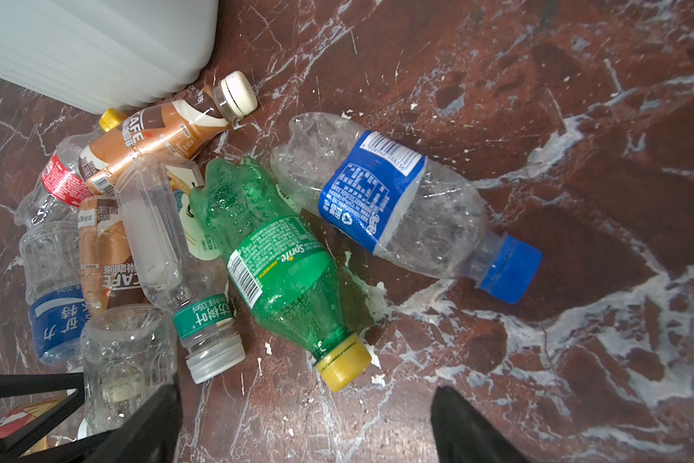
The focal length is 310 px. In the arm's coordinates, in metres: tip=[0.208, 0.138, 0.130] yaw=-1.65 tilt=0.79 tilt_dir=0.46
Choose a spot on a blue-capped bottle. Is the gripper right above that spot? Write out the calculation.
Blue-capped bottle: at (406, 207)
Going straight down, the gripper lands at: (386, 340)
Error right in the picture ≈ 0.023 m
Error up in the picture ≈ 0.074 m
Picture right, in the arm's axes = (cos(yaw), sin(yaw)) = (cos(-1.65), sin(-1.65)) = (-0.079, -0.997)
Picture up, in the arm's axes = (-sin(yaw), cos(yaw)) = (0.997, -0.079)
Move = error right × picture right + error up × picture up = 0.023 × (-0.079, -0.997) + 0.074 × (0.997, -0.079) = (0.072, -0.029) m
Goal = tip + move = (0.208, 0.138) + (0.072, -0.029) = (0.280, 0.109) m
Distance to move = √(0.072² + (-0.029)²) = 0.078 m
Lined up (within 0.02 m)? 0.078 ≥ 0.02, so no
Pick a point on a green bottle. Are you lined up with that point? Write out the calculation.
Green bottle: at (281, 265)
Going straight down, the gripper lands at: (386, 340)
Error right in the picture ≈ -0.044 m
Error up in the picture ≈ 0.044 m
Picture right, in the arm's axes = (cos(yaw), sin(yaw)) = (cos(-1.65), sin(-1.65)) = (-0.079, -0.997)
Picture up, in the arm's axes = (-sin(yaw), cos(yaw)) = (0.997, -0.079)
Move = error right × picture right + error up × picture up = -0.044 × (-0.079, -0.997) + 0.044 × (0.997, -0.079) = (0.047, 0.040) m
Goal = tip + move = (0.208, 0.138) + (0.047, 0.040) = (0.255, 0.178) m
Distance to move = √(0.047² + 0.040²) = 0.062 m
Lined up (within 0.02 m)? 0.062 ≥ 0.02, so no
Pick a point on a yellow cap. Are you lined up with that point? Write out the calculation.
Yellow cap: at (345, 363)
Going straight down, the gripper lands at: (386, 340)
Error right in the picture ≈ -0.013 m
Error up in the picture ≈ -0.006 m
Picture right, in the arm's axes = (cos(yaw), sin(yaw)) = (cos(-1.65), sin(-1.65)) = (-0.079, -0.997)
Picture up, in the arm's axes = (-sin(yaw), cos(yaw)) = (0.997, -0.079)
Move = error right × picture right + error up × picture up = -0.013 × (-0.079, -0.997) + (-0.006) × (0.997, -0.079) = (-0.005, 0.013) m
Goal = tip + move = (0.208, 0.138) + (-0.005, 0.013) = (0.203, 0.151) m
Distance to move = √((-0.005)² + 0.013²) = 0.014 m
Lined up (within 0.02 m)? 0.014 < 0.02, so yes
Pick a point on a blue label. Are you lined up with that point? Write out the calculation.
Blue label: at (366, 186)
Going straight down, the gripper lands at: (386, 340)
Error right in the picture ≈ 0.004 m
Error up in the picture ≈ 0.084 m
Picture right, in the arm's axes = (cos(yaw), sin(yaw)) = (cos(-1.65), sin(-1.65)) = (-0.079, -0.997)
Picture up, in the arm's axes = (-sin(yaw), cos(yaw)) = (0.997, -0.079)
Move = error right × picture right + error up × picture up = 0.004 × (-0.079, -0.997) + 0.084 × (0.997, -0.079) = (0.083, -0.011) m
Goal = tip + move = (0.208, 0.138) + (0.083, -0.011) = (0.291, 0.127) m
Distance to move = √(0.083² + (-0.011)²) = 0.084 m
Lined up (within 0.02 m)? 0.084 ≥ 0.02, so no
